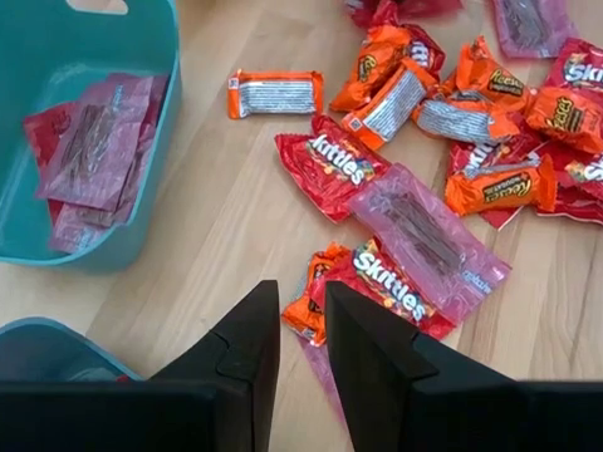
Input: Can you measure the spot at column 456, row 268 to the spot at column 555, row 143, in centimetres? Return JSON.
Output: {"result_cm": 12.4}
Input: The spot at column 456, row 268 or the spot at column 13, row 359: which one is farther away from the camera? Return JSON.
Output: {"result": "spot at column 456, row 268"}
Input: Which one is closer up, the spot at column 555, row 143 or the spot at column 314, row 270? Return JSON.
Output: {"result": "spot at column 314, row 270"}
